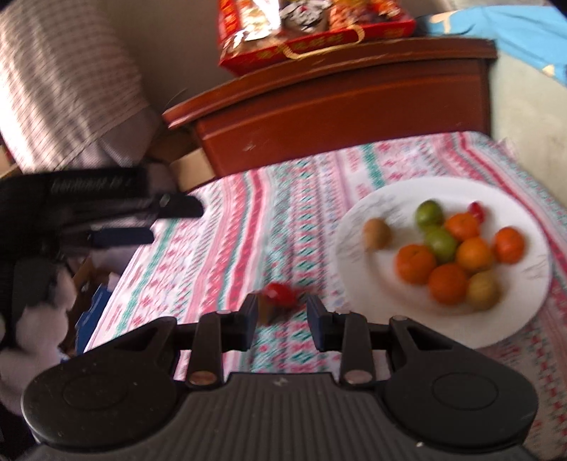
| the small red tomato located at x=280, y=293 width (real) (centimetres) | 1.9 |
| lens-to-white plate located at x=376, y=293 distance (centimetres) | 18.6 |
| the small red tomato located at x=280, y=293 size along longest axis (centimetres) | 2.9 |
